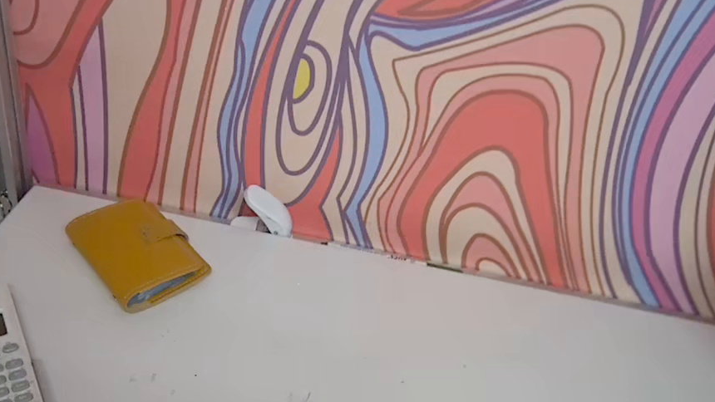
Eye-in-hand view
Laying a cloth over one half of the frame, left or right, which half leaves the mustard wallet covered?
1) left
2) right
1
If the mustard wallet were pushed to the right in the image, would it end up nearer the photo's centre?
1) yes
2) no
1
